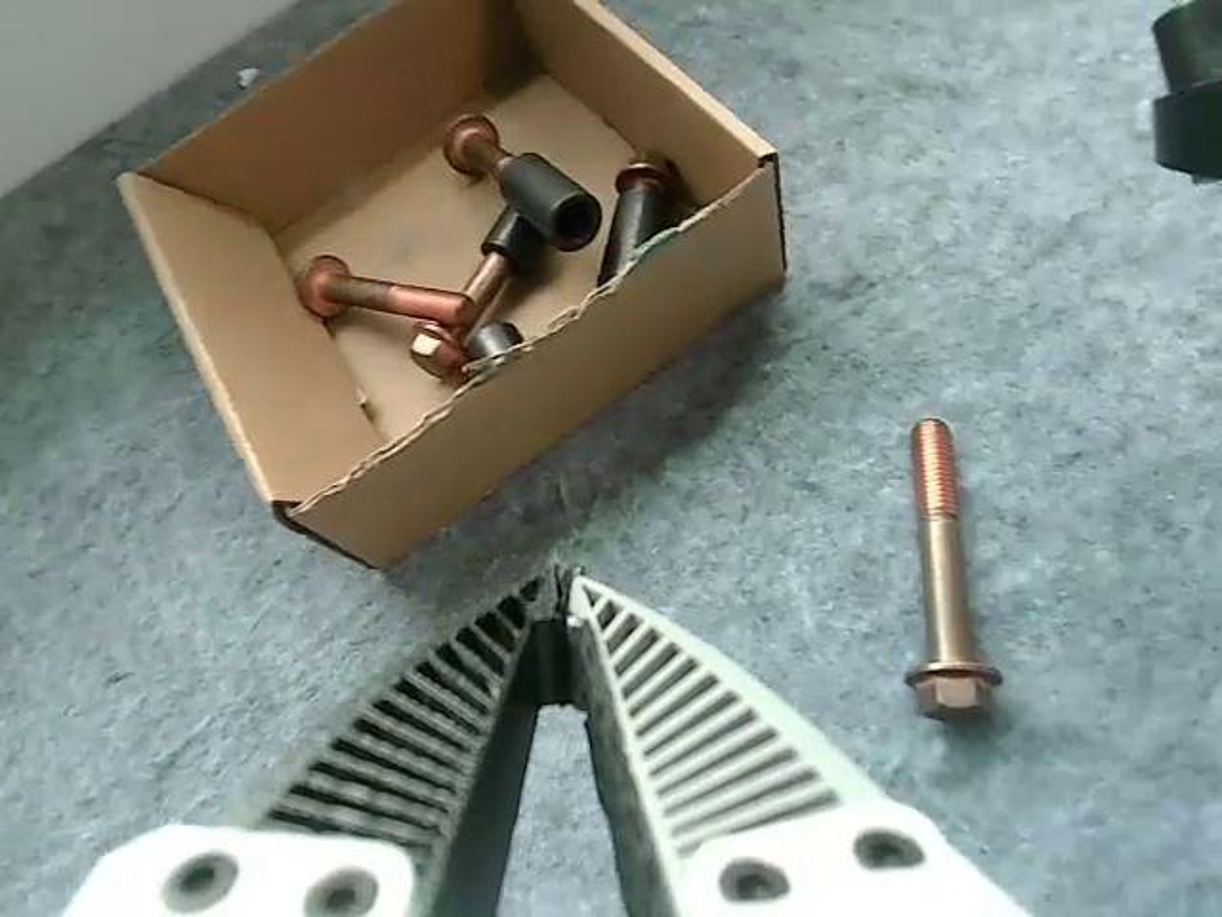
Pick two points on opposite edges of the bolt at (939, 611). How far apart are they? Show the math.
Actual span: about 6.1 cm
Opposite edges: (912, 476), (961, 714)
Span in the image = sqrt((961 - 912)^2 + (714 - 476)^2) = 243 px
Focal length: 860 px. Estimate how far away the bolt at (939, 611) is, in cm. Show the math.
Distance from the camera = focal length * actual span / span in the image = 860 * 6.1 / 243 = 21.6 cm
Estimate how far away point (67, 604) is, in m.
0.279
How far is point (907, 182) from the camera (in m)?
0.263
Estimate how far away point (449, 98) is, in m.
0.324
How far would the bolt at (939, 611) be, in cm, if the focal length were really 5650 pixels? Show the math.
Distance from the camera = focal length * actual span / span in the image = 5650 * 6.1 / 243 = 141.8 cm
